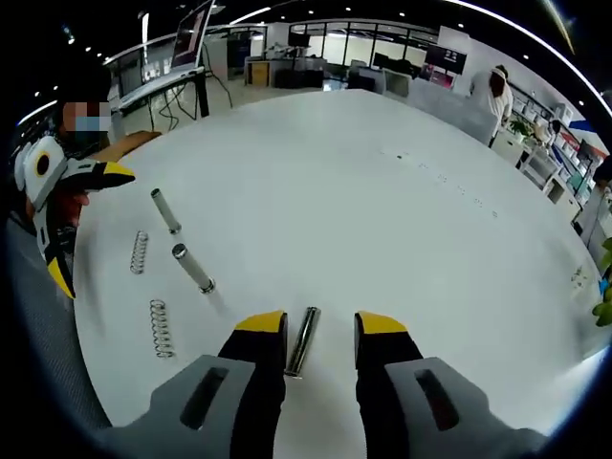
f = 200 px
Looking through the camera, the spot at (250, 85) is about 3821 mm away.
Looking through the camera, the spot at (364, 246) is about 205 mm away.
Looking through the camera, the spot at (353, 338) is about 141 mm away.
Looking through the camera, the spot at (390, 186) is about 282 mm away.
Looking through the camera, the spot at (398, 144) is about 398 mm away.
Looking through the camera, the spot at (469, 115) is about 619 mm away.
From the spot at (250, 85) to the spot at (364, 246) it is 5191 mm.
